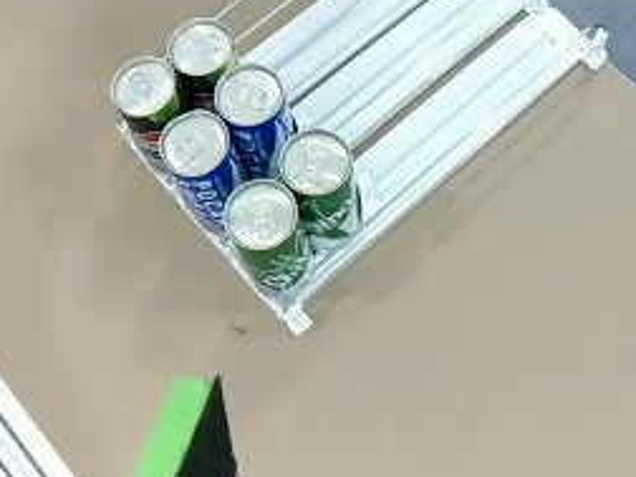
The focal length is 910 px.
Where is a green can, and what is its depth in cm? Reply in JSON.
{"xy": [263, 215], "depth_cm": 61.5}
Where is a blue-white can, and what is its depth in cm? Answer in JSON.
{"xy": [195, 142], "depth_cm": 63.3}
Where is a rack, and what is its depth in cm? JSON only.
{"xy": [415, 46], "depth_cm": 83.0}
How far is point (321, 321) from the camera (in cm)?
73.0
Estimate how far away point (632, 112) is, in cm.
82.0
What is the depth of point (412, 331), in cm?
72.9
